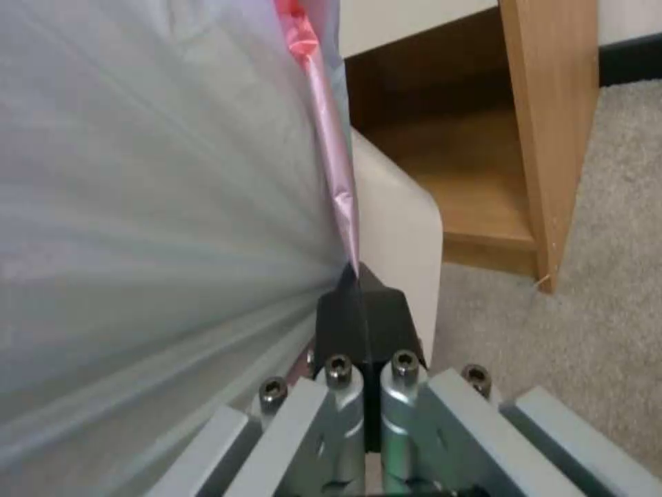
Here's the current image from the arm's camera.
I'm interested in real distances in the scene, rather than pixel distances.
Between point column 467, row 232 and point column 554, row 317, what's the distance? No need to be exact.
about 0.13 m
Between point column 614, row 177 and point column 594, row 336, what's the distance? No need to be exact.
about 0.20 m
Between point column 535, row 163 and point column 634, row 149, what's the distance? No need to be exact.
about 0.25 m
